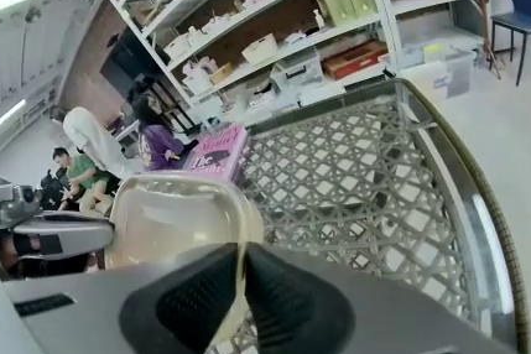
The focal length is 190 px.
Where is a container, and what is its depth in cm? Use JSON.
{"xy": [260, 50], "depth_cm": 140.7}
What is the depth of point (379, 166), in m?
0.248
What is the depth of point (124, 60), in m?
1.976
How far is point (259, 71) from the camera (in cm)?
205.1
